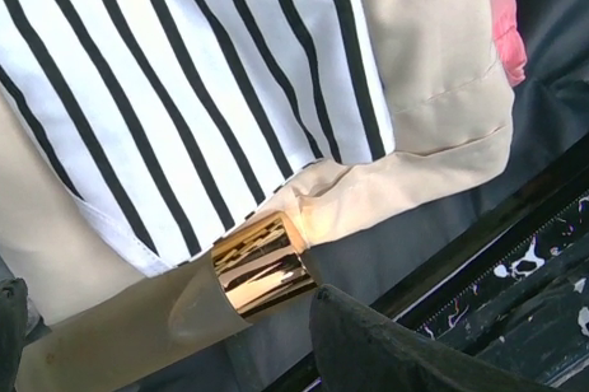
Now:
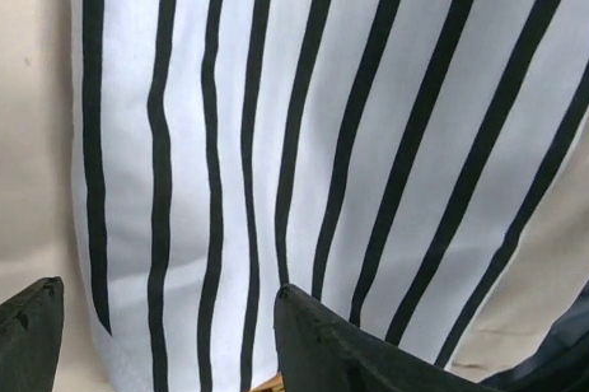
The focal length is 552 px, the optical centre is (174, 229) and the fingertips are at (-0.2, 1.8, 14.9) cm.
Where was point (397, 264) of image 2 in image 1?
[292, 63]
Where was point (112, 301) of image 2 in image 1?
[71, 174]
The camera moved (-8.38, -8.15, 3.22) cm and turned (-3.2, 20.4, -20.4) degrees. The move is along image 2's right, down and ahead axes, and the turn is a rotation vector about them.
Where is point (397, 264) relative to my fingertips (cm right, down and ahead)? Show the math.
Match in image 1: (292, 63)
Lens distortion: small
Corrected for the turn = (292, 63) rotated by (3.2, -20.4, 20.4) degrees = (153, 51)
Disparity in x = 153 - 397 = -244 px
Pixels from centre = 153 - 174 = -21 px
Depth = (focal length * move right - pixels from centre * move ahead) / disparity = (552 * (-8.38) - (-21) * 3.22) / (-244) = (-4625.76 - (-67.62)) / (-244) = -4558.14 / (-244) = 18.7 cm
Right of the camera = (x - centre x) * depth / focal length = (397 - 174) * 18.7 / 552 = 7.6 cm
Down from the camera = (y - centre y) * depth / focal length = (264 - 229) * 18.7 / 552 = 1.2 cm
Offset = (right, down, depth) - fingertips = (7.6, 1.2, 18.7) - (-0.2, 1.8, 14.9) = (7.8, -0.6, 3.8) cm
Between the fingers? no
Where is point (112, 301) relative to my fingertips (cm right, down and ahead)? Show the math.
Match in image 1: (71, 174)
Lens distortion: small
Corrected for the turn = (71, 174) rotated by (3.2, -20.4, 20.4) degrees = (-117, 58)
Disparity in y = 58 - 301 = -243 px
Pixels from centre = 58 - 229 = -171 px
Depth = (focal length * move down - pixels from centre * move ahead) / disparity = (552 * (-8.15) - (-171) * 3.22) / (-243) = (-4498.8 - (-550.62)) / (-243) = -3948.18 / (-243) = 16.2 cm
Right of the camera = (x - centre x) * depth / focal length = (112 - 174) * 16.2 / 552 = -1.8 cm
Down from the camera = (y - centre y) * depth / focal length = (301 - 229) * 16.2 / 552 = 2.1 cm
Offset = (right, down, depth) - fingertips = (-1.8, 2.1, 16.2) - (-0.2, 1.8, 14.9) = (-1.6, 0.3, 1.3) cm
Between the fingers? maybe
